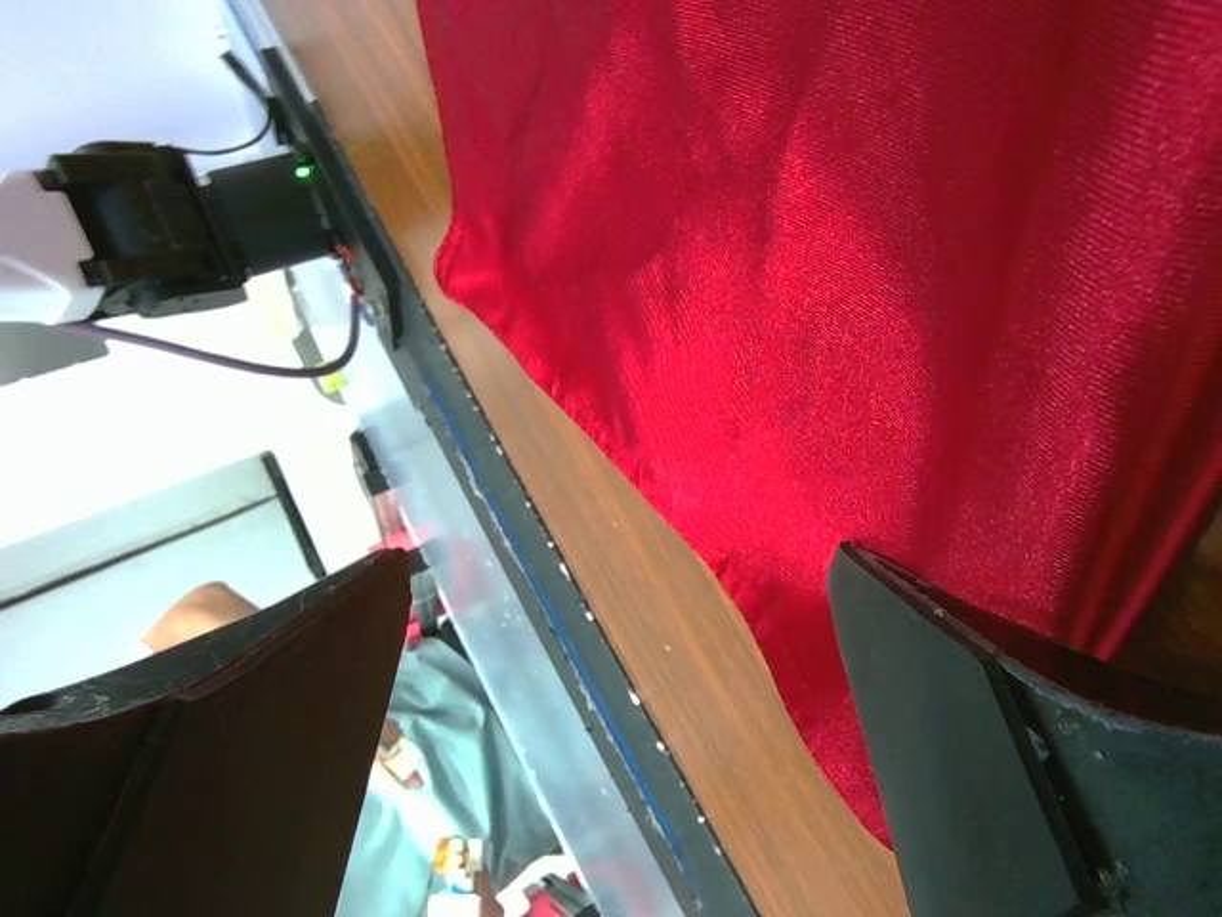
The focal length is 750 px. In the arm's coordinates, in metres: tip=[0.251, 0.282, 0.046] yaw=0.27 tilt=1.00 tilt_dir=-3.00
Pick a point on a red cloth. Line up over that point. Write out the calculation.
Red cloth: at (863, 272)
Spot straight below the gripper: (755, 492)
Offset right in the picture ≈ 0.015 m
Offset up in the picture ≈ 0.060 m
Picture right, in the arm's axes = (cos(yaw), sin(yaw)) = (cos(0.27), sin(0.27)) = (0.964, 0.267)
Picture up, in the arm's axes = (-sin(yaw), cos(yaw)) = (-0.267, 0.964)
Move = offset right × picture right + offset up × picture up = 0.015 × (0.964, 0.267) + 0.060 × (-0.267, 0.964) = (-0.002, 0.062) m
Goal = tip + move = (0.251, 0.282) + (-0.002, 0.062) = (0.249, 0.344) m
Length of the move = √((-0.002)² + 0.062²) = 0.062 m
Lined up already (within 0.02 m)? 0.062 ≥ 0.02, so no
